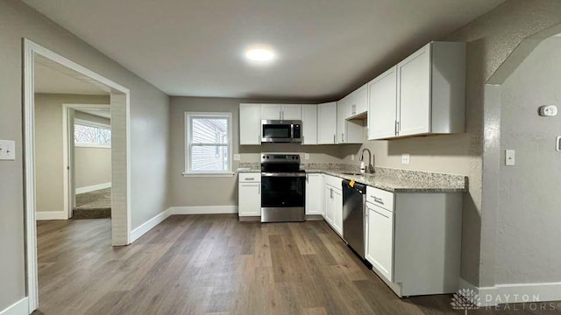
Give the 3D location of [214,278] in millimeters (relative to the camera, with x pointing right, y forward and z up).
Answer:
(-629, 2164, -1154)

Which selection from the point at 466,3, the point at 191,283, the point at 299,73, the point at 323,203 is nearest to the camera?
the point at 466,3

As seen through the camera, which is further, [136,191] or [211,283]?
[136,191]

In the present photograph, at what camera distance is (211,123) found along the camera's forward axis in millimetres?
4559

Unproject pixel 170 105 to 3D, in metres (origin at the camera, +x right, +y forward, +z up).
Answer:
(-2.12, 4.38, 1.00)

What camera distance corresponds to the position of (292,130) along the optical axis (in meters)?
4.20

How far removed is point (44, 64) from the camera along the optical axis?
1940 millimetres

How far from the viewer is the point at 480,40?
1784 millimetres

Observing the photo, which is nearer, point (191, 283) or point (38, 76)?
point (191, 283)

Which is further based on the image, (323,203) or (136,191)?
(323,203)

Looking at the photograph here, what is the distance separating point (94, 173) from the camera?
20.8 feet

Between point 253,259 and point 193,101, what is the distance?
3.23 meters

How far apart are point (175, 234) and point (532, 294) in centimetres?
388

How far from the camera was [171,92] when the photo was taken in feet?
13.3

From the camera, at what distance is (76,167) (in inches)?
225

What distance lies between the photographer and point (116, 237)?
2941 millimetres

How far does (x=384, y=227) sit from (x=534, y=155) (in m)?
1.28

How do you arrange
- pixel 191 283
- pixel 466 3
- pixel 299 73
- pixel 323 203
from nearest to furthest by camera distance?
pixel 466 3 < pixel 191 283 < pixel 299 73 < pixel 323 203

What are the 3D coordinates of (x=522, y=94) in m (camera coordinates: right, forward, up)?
(1.91, 1.79, 0.49)

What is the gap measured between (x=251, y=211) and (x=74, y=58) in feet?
9.79

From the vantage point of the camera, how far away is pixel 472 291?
5.99 feet

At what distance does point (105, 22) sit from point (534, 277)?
4095 mm

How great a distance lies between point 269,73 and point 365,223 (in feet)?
7.21
